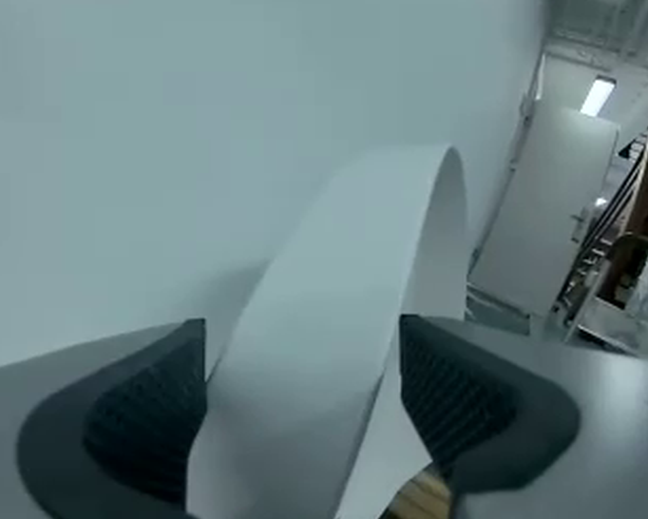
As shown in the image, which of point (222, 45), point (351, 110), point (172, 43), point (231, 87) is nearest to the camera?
point (172, 43)

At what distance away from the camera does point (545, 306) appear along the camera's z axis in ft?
9.027

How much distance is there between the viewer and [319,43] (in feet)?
0.744

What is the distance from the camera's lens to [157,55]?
139 mm

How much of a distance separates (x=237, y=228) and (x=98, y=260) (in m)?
0.115

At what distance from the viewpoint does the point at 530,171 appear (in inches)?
103.60

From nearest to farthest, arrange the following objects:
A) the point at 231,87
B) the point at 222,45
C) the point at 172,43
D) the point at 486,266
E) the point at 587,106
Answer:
the point at 172,43 → the point at 222,45 → the point at 231,87 → the point at 587,106 → the point at 486,266

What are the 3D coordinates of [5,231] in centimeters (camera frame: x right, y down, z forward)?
(-16.9, -0.4, 12.6)

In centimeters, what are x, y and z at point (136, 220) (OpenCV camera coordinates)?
(-12.2, -2.1, 18.7)

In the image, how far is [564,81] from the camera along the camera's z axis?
7.091ft

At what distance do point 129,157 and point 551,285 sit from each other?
11.080 feet

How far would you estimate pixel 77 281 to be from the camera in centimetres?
17.6

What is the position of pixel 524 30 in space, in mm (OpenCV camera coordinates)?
(838, -856, 949)

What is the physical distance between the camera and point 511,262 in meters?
2.879

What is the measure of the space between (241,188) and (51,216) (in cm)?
13.8

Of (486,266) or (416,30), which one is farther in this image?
(486,266)

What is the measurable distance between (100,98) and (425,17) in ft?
1.347

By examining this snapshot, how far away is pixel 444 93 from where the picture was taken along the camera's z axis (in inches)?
19.62

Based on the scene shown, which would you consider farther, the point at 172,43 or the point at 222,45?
the point at 222,45

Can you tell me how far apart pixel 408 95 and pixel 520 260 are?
300.0 centimetres

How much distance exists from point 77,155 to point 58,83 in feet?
0.132

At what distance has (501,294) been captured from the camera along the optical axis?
298.7 cm

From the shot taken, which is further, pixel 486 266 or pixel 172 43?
pixel 486 266
